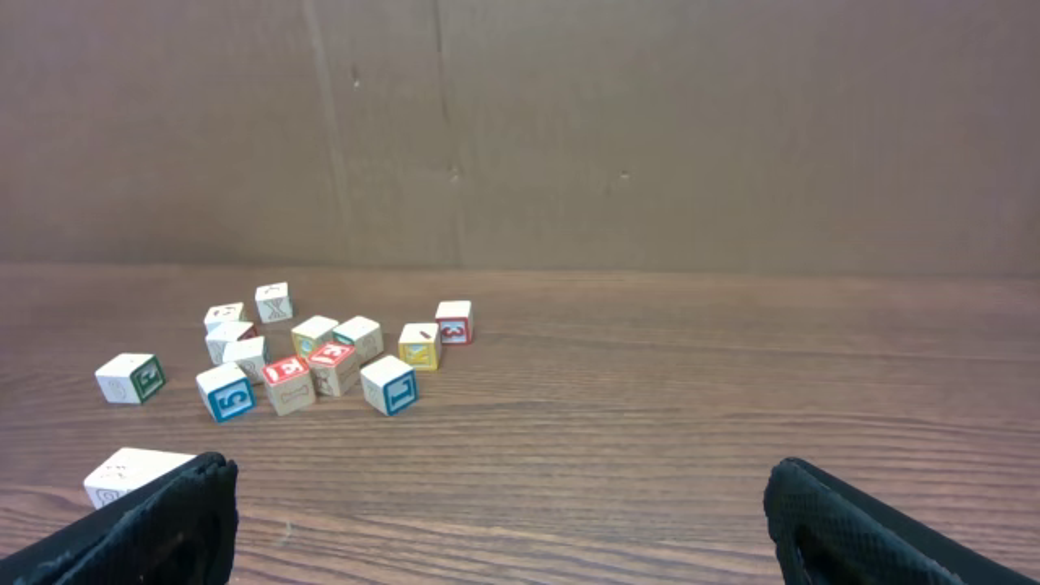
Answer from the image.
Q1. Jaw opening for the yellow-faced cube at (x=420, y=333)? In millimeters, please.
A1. about 34 millimeters

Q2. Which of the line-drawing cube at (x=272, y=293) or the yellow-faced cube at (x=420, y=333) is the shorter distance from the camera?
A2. the yellow-faced cube

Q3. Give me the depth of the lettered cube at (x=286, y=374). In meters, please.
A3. about 0.404 meters

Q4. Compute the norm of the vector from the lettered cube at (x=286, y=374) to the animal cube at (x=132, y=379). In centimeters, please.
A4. about 13.2 centimeters

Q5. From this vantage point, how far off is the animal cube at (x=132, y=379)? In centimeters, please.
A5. about 41.9 centimeters

